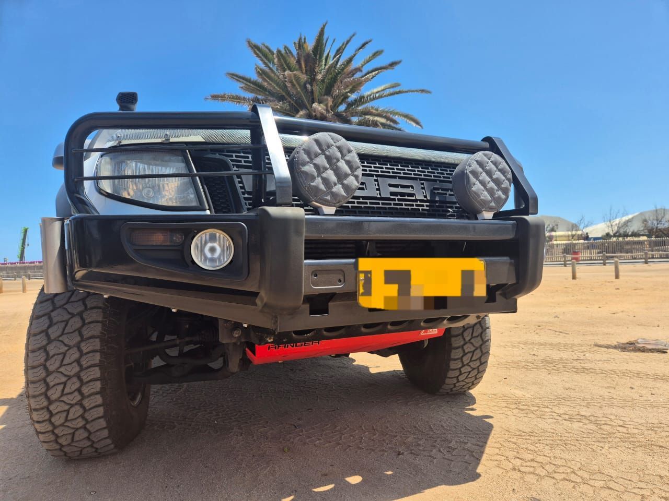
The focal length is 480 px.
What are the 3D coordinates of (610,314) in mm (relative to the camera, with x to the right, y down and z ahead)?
(4110, 954, 7082)

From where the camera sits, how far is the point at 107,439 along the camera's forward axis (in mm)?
2301

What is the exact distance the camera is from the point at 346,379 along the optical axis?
3.95 meters

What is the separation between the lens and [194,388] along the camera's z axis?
3771 mm

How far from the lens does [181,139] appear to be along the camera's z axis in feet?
7.52

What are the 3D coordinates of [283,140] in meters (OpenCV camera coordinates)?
(-0.25, -0.53, 2.30)

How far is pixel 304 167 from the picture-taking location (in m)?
1.93

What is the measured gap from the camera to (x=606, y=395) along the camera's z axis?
3.21 metres

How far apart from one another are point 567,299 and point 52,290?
9427 mm

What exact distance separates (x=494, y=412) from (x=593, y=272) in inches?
710

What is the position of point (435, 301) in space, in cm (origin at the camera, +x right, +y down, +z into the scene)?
(45, 23, 212)

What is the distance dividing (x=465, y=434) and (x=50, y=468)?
7.02ft

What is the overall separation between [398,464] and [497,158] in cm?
159

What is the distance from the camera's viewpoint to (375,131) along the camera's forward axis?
233 centimetres

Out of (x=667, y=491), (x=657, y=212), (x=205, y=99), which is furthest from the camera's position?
(x=657, y=212)

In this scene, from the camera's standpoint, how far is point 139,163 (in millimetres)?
2246

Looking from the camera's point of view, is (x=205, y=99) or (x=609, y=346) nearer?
(x=609, y=346)

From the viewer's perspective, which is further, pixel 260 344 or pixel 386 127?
pixel 386 127

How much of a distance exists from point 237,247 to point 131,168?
84cm

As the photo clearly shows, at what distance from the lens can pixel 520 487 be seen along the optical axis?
2.04 m

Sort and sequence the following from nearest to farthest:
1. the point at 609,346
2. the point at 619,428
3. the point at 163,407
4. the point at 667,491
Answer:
the point at 667,491 < the point at 619,428 < the point at 163,407 < the point at 609,346

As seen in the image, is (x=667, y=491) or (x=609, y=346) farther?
(x=609, y=346)

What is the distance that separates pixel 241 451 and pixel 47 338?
1.10m
